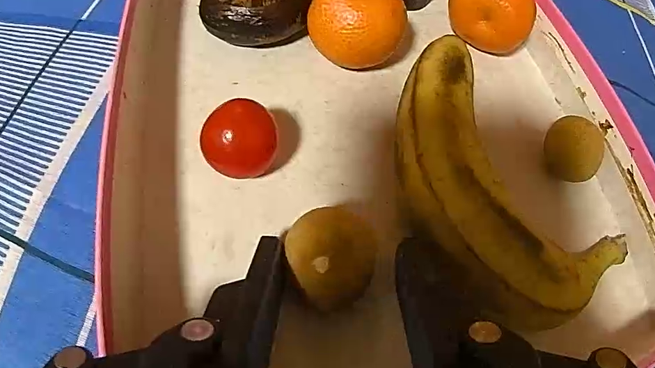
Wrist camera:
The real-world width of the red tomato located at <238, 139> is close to 1.0 inches.
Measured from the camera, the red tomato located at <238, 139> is 5.1 inches away.
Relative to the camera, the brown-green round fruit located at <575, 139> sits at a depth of 5.8 inches.
